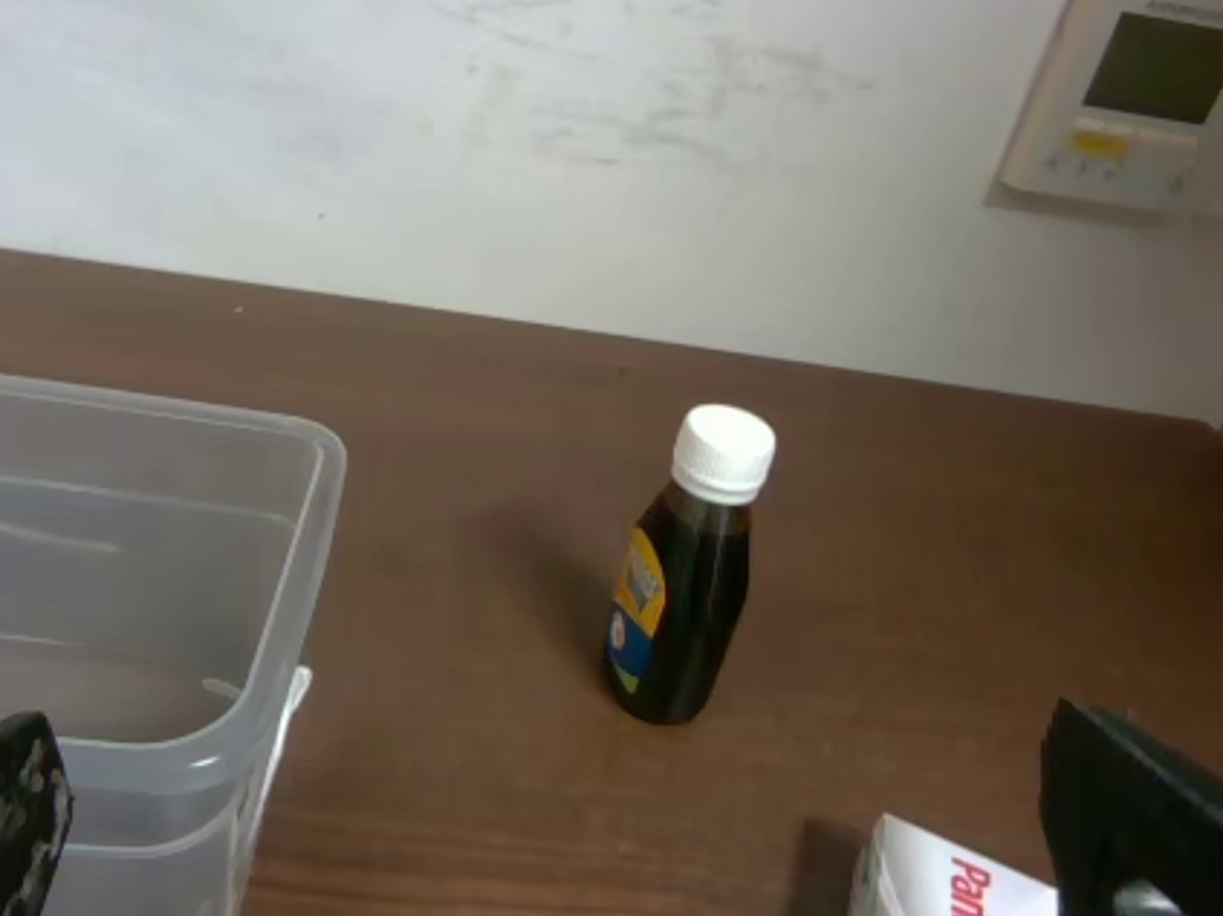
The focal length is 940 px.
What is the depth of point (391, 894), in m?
0.26
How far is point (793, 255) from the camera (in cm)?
63.2
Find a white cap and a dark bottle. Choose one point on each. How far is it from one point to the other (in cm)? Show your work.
White cap: pixel (730, 440), depth ≈ 29.4 cm
Dark bottle: pixel (677, 611), depth ≈ 31.3 cm
Gap across the image ≈ 5.9 cm
Depth gap = 31.3 - 29.4 = 1.9 cm
Distance = sqrt(gap across the image^2 + depth gap^2) = sqrt(5.9^2 + 1.9^2) = 6.2 cm
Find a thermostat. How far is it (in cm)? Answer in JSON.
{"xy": [1157, 59], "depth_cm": 57.5}
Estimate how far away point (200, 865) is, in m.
0.20
